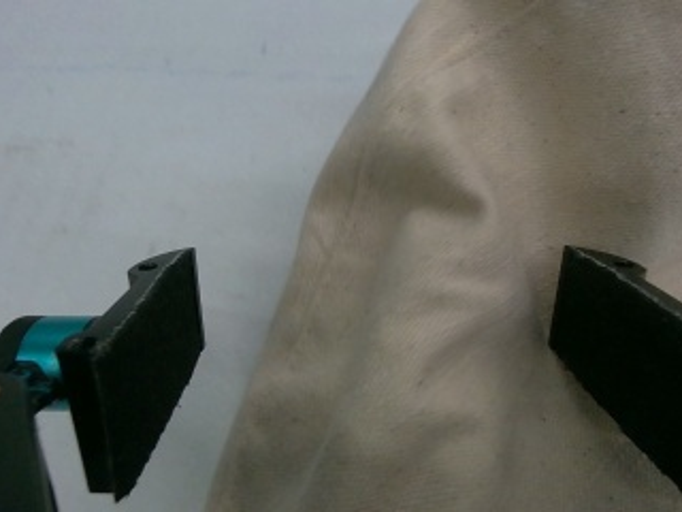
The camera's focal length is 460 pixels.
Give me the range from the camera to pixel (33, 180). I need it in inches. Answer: About 6.3 inches
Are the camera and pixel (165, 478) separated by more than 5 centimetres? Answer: Yes
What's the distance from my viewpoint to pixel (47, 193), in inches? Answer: About 6.2 inches
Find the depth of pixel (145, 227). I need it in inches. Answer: About 5.7 inches
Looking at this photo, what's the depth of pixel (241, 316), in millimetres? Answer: About 128 millimetres
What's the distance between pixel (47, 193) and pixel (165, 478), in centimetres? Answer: About 10.5 centimetres
